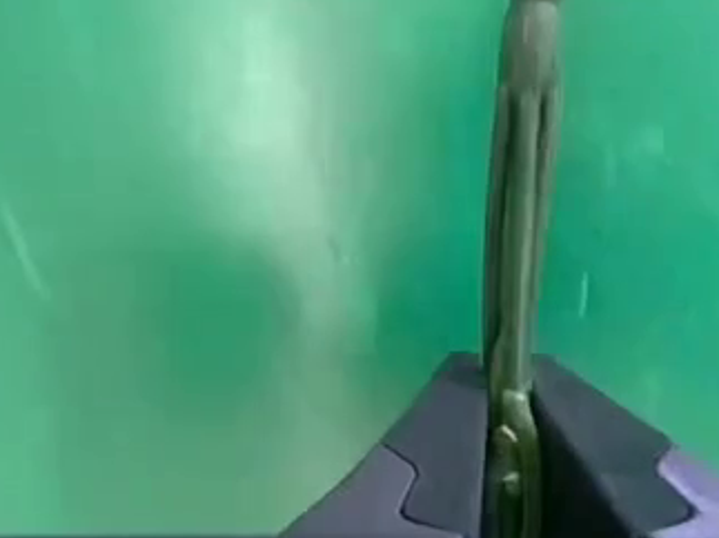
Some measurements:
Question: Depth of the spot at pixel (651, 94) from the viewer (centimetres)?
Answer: approximately 11.1 centimetres

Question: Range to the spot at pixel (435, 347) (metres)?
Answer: approximately 0.122 metres

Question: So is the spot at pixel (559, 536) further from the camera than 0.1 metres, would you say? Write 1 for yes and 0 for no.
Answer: 0

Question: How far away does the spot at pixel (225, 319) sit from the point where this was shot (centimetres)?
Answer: approximately 12.5 centimetres

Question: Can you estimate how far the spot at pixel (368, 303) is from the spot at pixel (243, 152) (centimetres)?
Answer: approximately 3.2 centimetres

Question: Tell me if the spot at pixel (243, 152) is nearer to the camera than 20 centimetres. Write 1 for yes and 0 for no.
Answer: 1

